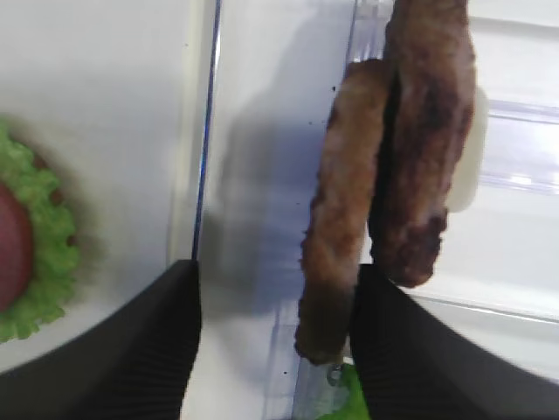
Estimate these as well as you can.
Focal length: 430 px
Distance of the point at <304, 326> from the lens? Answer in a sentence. Its depth is about 112 mm.
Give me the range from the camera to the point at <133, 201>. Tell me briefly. Roughly 203 mm from the viewpoint.
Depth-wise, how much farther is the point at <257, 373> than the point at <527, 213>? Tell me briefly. About 34 mm further away.
